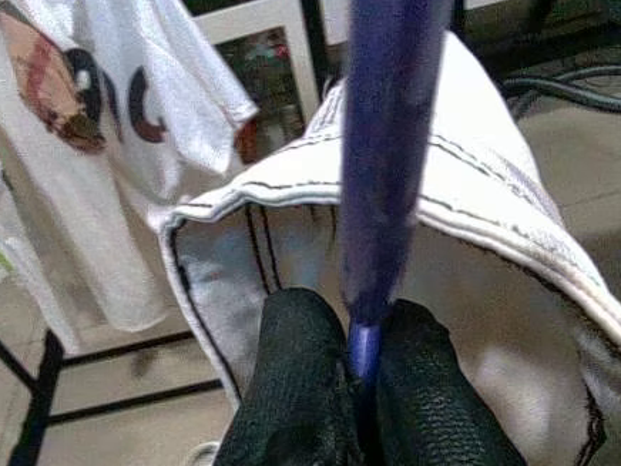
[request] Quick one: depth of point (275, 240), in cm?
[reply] 12.0 cm
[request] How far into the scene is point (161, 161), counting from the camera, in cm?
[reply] 73.8 cm
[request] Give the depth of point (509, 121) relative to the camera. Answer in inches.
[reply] 6.3 in
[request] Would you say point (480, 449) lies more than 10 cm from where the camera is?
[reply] no
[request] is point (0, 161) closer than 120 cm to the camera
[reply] yes
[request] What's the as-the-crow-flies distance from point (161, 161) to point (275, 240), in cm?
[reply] 65.1 cm
